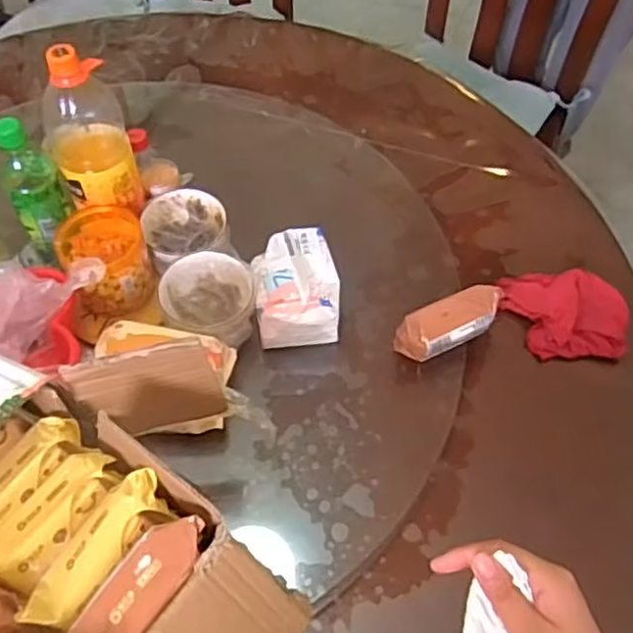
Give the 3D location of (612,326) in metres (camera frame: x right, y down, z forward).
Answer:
(0.367, 0.013, 0.857)

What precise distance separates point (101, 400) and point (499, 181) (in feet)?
2.24

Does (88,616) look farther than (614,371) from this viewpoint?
No

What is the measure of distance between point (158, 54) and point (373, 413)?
2.544 feet

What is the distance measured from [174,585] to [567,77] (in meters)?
1.46

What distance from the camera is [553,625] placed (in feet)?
1.30

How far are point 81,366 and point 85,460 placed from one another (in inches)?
3.05

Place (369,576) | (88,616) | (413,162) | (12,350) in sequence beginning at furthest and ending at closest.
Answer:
1. (413,162)
2. (12,350)
3. (369,576)
4. (88,616)

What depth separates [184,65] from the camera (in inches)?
46.25

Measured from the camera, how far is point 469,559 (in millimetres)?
431

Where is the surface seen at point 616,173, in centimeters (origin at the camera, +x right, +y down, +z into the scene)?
(94.0, -44.7, 215.7)

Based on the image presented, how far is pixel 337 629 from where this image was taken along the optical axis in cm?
68.8

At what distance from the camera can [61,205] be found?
32.57 inches

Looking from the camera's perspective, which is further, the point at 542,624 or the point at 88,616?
the point at 88,616

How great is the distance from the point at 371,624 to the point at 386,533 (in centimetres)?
9.1

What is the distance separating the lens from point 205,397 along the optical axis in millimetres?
651

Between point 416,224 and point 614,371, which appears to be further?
point 416,224

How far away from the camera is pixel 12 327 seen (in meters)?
0.79

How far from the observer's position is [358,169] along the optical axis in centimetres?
102.5

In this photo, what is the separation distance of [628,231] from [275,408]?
1.66 metres

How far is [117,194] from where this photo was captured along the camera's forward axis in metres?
0.82

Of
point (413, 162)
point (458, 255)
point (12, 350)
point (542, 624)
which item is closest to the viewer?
point (542, 624)

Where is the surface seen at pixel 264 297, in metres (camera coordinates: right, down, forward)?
(-0.061, -0.022, 0.806)
